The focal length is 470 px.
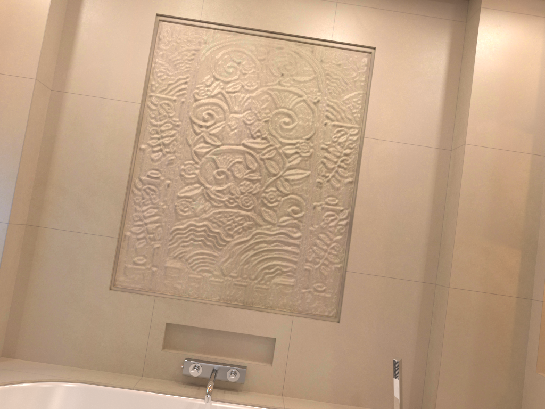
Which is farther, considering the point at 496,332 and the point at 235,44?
the point at 235,44

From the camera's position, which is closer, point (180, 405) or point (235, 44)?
point (180, 405)

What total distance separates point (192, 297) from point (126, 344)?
0.36 meters

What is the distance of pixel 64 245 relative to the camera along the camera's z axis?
2.17 metres

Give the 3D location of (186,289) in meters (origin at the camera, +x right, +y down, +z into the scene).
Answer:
(-0.40, 0.39, 2.19)

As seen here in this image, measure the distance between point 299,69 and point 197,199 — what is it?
0.80m

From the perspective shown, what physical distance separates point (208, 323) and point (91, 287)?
1.83 ft

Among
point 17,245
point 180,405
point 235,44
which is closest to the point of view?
point 180,405

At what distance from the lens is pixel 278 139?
7.42ft

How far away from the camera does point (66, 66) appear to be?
223 centimetres

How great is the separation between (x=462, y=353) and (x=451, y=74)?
130 cm

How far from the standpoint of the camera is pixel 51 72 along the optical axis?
2198 mm

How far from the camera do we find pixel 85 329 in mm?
2141

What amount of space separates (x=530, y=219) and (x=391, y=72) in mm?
924

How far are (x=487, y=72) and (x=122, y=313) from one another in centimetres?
199

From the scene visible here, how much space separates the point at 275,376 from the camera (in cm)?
215

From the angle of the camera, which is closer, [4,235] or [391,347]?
[4,235]

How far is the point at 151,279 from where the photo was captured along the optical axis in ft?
7.19

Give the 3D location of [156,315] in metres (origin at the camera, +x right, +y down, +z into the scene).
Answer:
(-0.53, 0.50, 2.15)

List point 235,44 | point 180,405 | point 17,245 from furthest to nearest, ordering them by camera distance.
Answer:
point 235,44 > point 17,245 > point 180,405

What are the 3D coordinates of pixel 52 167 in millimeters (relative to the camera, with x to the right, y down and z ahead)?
(-1023, -172, 2193)

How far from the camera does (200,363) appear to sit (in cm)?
210

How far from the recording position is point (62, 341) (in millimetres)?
2133
